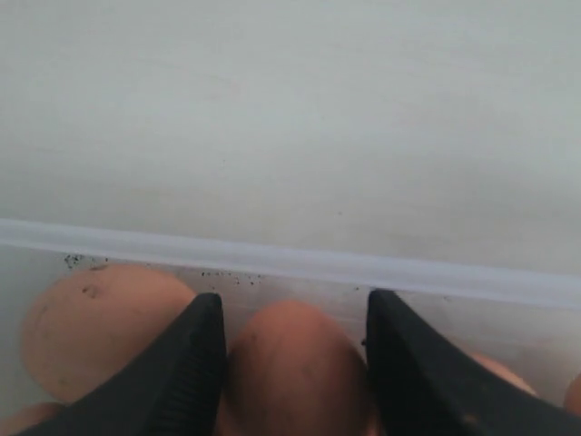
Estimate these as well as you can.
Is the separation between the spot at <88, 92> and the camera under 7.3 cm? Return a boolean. false
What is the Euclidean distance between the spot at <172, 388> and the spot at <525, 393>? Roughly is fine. 6 cm
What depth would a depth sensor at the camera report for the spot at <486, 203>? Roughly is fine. 16 cm
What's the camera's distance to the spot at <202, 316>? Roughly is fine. 10 cm
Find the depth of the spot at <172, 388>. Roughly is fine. 8 cm
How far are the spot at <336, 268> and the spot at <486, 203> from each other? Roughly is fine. 6 cm
